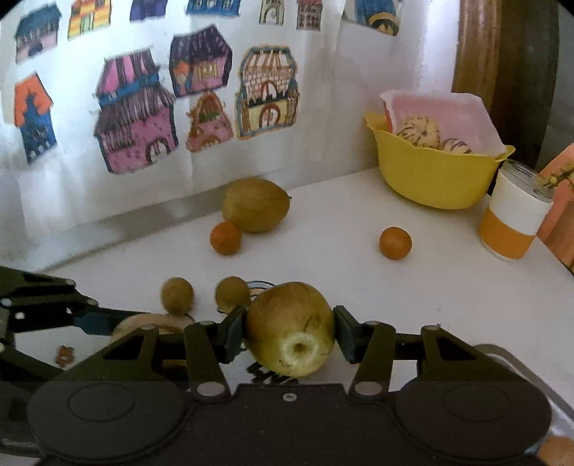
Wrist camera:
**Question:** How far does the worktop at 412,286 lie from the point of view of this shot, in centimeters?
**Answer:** 22.0

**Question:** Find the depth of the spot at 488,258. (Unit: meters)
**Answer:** 0.252

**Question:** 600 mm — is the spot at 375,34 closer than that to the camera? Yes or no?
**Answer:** Yes

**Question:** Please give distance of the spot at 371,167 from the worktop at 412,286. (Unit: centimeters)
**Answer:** 26.1

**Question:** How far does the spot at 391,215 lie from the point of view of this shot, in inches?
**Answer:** 12.2

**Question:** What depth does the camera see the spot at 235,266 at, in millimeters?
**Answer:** 234

